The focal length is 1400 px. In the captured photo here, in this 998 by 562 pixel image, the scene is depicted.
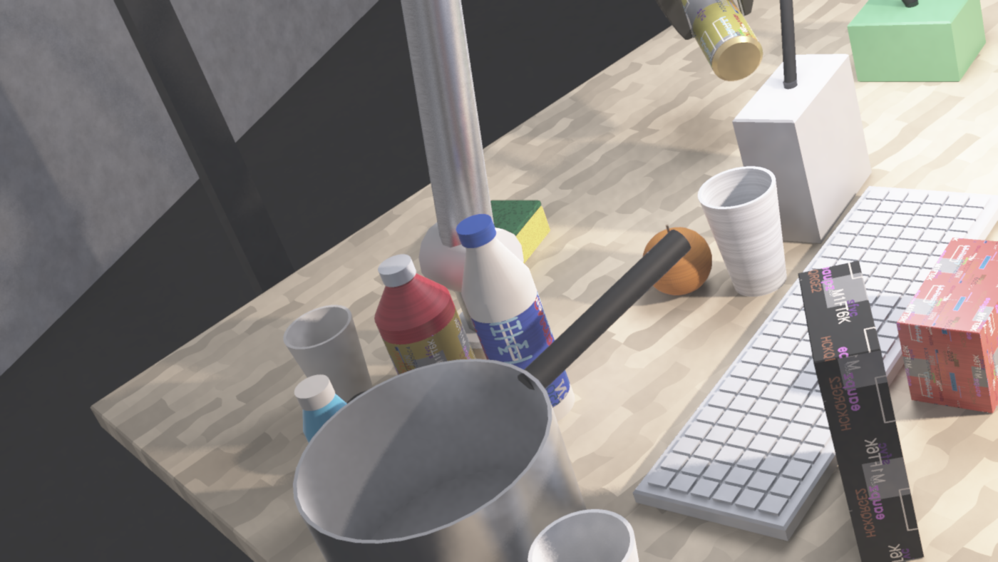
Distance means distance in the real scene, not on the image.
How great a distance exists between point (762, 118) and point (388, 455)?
0.444 m

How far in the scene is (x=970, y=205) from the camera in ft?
4.048

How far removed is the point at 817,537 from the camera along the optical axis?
3.231ft

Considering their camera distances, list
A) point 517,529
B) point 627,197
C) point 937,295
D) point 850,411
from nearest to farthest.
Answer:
point 850,411
point 517,529
point 937,295
point 627,197

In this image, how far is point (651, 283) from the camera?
108.9 cm

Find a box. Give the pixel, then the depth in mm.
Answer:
(954, 329), 1007 mm

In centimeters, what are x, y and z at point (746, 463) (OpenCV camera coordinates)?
(18.5, 13.6, 104.5)

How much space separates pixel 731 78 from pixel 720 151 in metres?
0.105

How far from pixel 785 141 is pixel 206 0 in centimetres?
343.5

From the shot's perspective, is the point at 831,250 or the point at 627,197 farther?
the point at 627,197

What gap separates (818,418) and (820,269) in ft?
0.570

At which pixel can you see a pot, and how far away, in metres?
(457, 451), 1.146 metres

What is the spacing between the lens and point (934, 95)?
1.448 meters

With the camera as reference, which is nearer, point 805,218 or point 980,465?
point 980,465

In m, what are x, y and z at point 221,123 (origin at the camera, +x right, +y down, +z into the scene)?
(-0.531, -0.300, 2.672)

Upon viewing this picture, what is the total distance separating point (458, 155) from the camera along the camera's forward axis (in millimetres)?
1196

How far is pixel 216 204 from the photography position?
2739 mm

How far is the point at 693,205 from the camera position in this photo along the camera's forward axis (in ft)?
4.641

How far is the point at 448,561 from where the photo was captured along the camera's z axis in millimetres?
952
